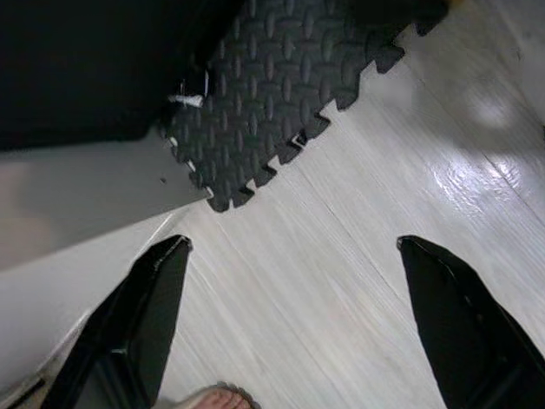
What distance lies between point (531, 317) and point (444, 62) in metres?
0.332

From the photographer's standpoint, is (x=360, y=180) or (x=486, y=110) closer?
(x=486, y=110)

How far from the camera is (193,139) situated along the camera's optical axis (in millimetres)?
596

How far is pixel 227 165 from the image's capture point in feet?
1.899

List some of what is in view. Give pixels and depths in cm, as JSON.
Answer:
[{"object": "pale wood-look floor", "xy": [342, 283], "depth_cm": 55.4}, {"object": "black interlocking foam mat", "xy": [273, 91], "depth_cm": 49.7}]

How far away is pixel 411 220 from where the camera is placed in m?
0.483

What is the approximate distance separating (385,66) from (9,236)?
18.15 inches

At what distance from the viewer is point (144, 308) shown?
0.076m

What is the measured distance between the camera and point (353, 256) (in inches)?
21.05

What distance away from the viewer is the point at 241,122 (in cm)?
53.8

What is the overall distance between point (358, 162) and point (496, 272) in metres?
0.224

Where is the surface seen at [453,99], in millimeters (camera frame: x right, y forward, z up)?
(223, 432, 130)

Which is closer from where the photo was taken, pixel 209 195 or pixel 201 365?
pixel 209 195

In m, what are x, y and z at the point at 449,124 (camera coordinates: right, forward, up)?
(0.222, 0.441, 0.101)

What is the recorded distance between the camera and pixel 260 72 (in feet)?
1.628

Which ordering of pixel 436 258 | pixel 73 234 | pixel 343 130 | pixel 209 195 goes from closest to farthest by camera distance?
pixel 436 258, pixel 73 234, pixel 343 130, pixel 209 195

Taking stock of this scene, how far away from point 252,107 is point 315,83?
101 millimetres

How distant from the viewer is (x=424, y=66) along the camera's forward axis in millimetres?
437
